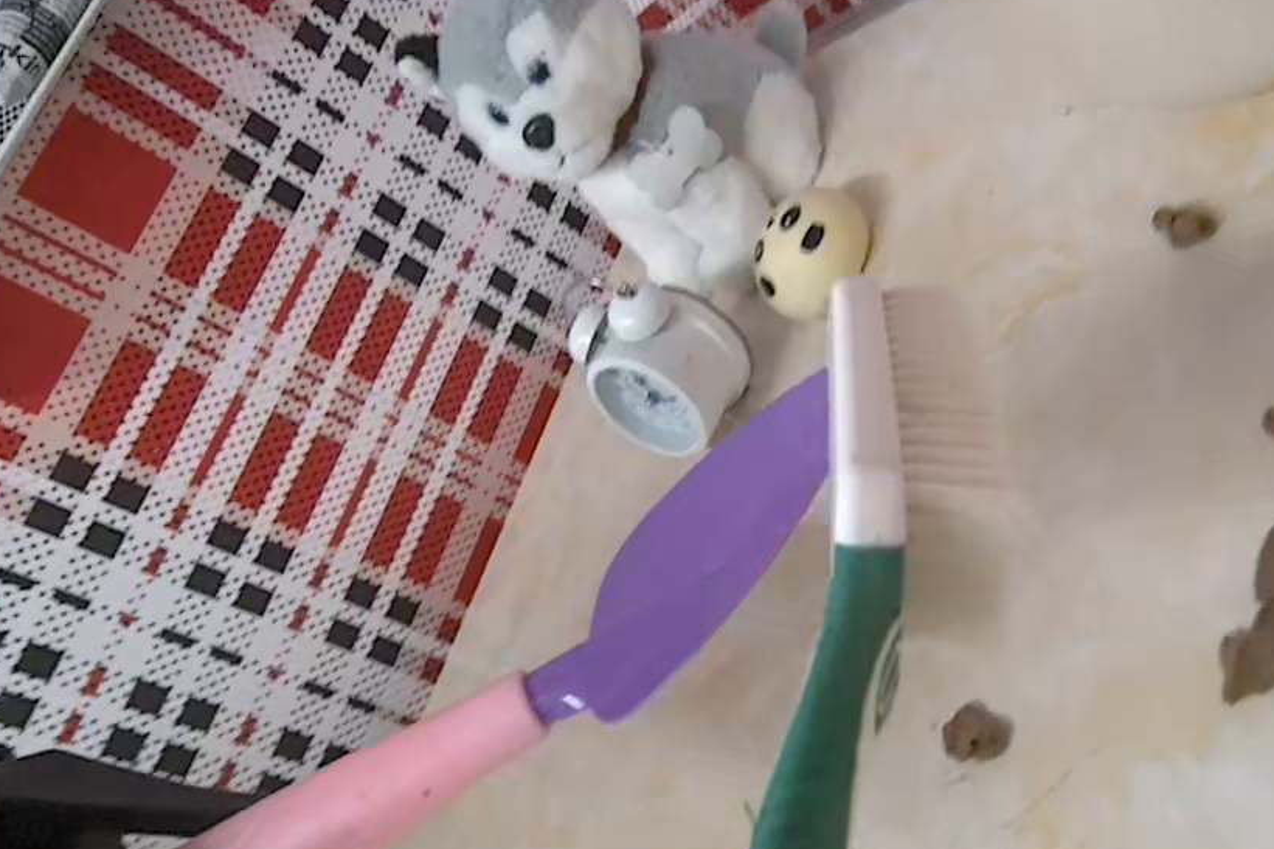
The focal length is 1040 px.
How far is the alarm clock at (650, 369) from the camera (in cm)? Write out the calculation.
Real span ≈ 8.7 cm
Edges: (614, 425), (698, 298)
Span in pixels = √((698 − 614)² + (425 − 298)²) = 152 px
Depth = focal length × real span ÷ span in pixels = 1040 × 8.7 ÷ 152 = 59.5 cm
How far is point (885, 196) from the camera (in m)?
0.57
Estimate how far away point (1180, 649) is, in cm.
32.3
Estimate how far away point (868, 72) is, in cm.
65.6
